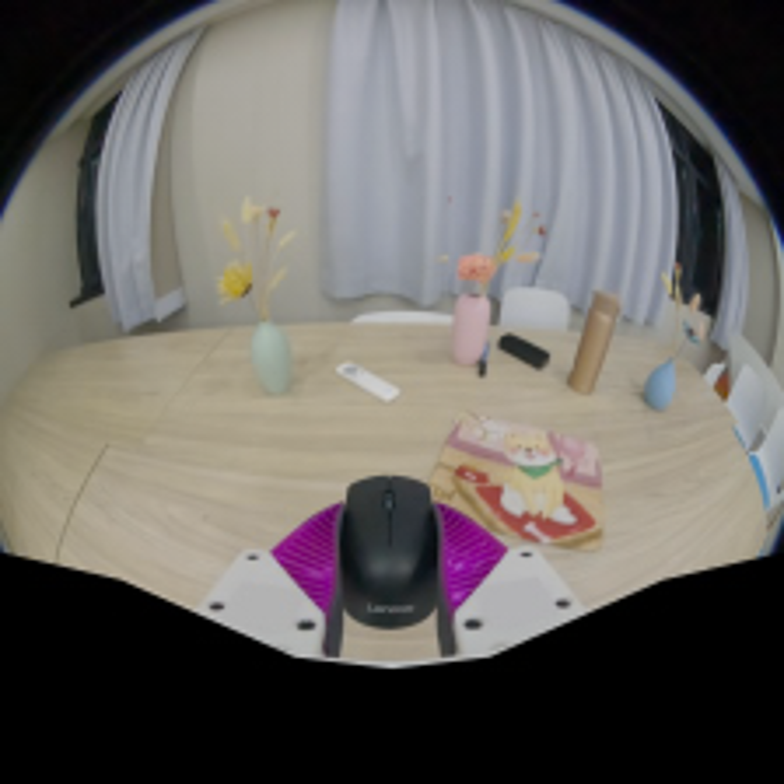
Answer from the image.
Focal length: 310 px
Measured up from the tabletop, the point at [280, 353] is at 3.5 in.
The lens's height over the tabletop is 12.9 in.
